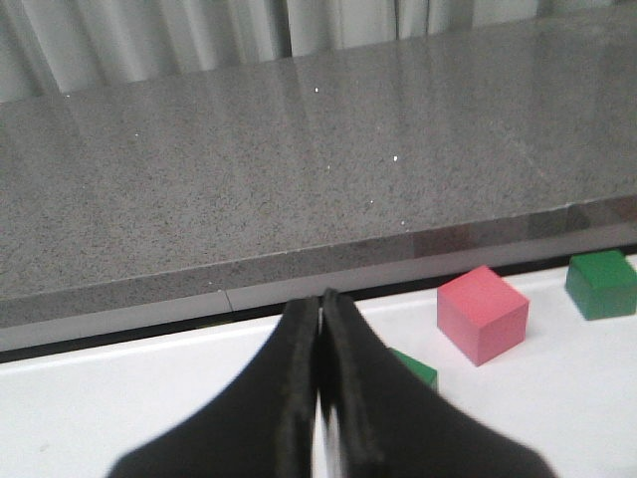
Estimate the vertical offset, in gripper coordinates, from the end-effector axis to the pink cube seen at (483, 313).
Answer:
down: 16.7 cm
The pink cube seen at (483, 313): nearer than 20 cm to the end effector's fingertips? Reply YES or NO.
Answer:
NO
